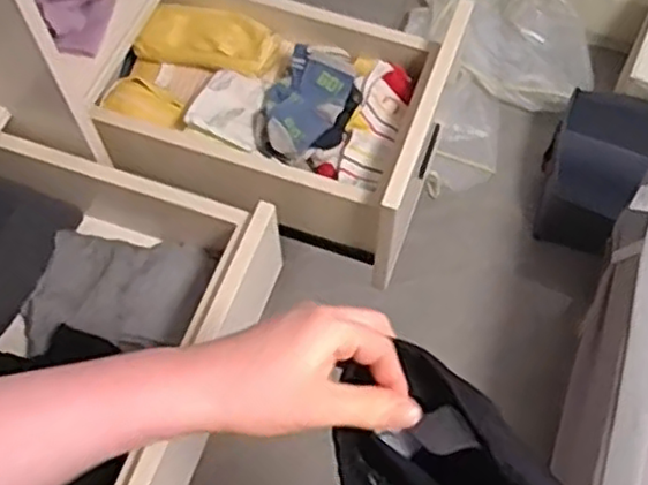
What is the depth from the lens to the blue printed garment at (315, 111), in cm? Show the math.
Edges: (298, 43), (298, 162)
Physical span across the view ~ 14.9 cm
Span in pixels = 162 - 43 = 119 px
Focal length ~ 770 px
Depth = focal length * physical span / span in pixels = 770 * 14.9 / 119 = 96.4 cm
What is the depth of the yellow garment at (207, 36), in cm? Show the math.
Edges: (140, 32), (280, 54)
Physical span across the view ~ 19.0 cm
Span in pixels = sqrt((280 - 140)**2 + (54 - 32)**2) = 142 px
Depth = focal length * physical span / span in pixels = 770 * 19.0 / 142 = 103.0 cm
